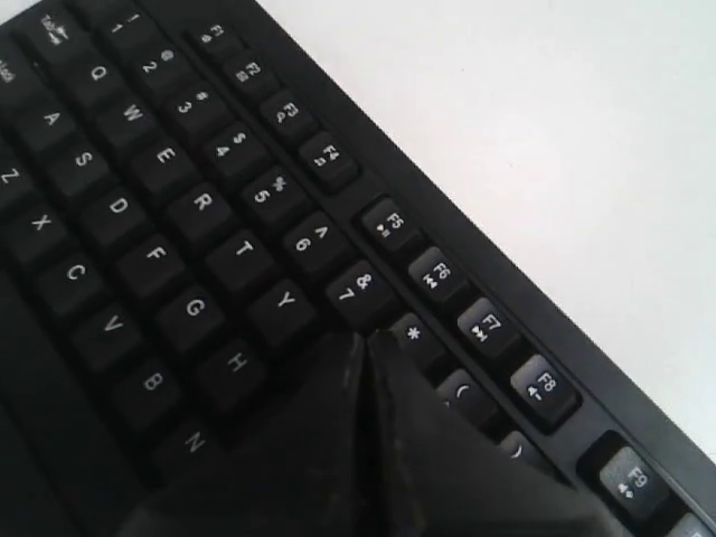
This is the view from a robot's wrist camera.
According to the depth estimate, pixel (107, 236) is 15.0 centimeters from the camera.
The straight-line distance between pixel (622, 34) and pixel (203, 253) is 16.3 centimeters.
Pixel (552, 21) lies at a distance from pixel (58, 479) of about 20.7 centimeters.
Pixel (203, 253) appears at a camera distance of 15.1 centimeters.
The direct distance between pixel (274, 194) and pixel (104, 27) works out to 8.1 centimeters.
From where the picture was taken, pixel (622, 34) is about 19.7 centimeters away.
